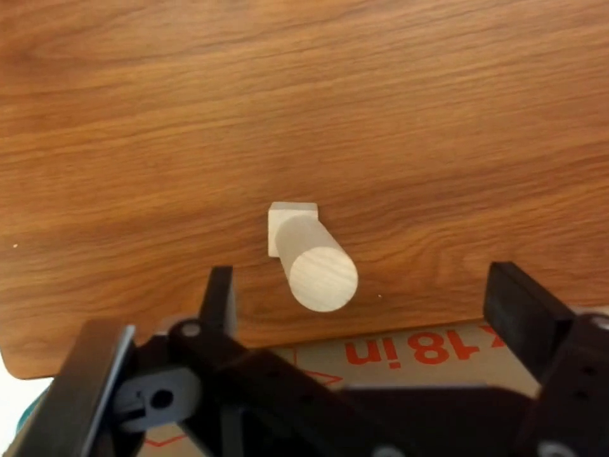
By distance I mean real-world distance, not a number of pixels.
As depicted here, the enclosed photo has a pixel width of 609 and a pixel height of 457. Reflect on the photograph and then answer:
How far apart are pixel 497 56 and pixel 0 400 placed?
1.284 metres

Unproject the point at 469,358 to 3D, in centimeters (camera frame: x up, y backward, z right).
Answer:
(-7.5, -27.1, 9.4)

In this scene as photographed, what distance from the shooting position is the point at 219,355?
0.098m

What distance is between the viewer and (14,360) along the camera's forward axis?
0.312 metres

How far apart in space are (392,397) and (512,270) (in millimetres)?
81

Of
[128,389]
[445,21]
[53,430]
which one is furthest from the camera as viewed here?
[445,21]

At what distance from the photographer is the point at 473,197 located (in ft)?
0.938

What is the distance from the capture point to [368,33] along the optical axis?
27.0 centimetres

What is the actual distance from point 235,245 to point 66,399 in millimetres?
209

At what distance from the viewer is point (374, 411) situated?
8.6 centimetres

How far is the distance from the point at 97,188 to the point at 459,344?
243mm

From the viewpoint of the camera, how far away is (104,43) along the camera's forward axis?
0.274 metres

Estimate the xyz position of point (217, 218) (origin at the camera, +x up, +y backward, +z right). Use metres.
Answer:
(0.007, -0.290, -0.055)

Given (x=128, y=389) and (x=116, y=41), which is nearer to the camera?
(x=128, y=389)

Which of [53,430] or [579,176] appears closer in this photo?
[53,430]

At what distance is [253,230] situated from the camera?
29.0 cm

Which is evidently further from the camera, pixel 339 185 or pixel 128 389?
pixel 339 185

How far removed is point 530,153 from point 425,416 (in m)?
0.236

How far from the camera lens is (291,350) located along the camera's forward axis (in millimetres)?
303

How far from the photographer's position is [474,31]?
0.883ft

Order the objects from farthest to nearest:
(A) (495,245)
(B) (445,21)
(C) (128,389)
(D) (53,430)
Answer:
1. (A) (495,245)
2. (B) (445,21)
3. (C) (128,389)
4. (D) (53,430)

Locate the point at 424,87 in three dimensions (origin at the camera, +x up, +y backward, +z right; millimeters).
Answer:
(82, -275, 70)

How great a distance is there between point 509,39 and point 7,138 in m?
0.307
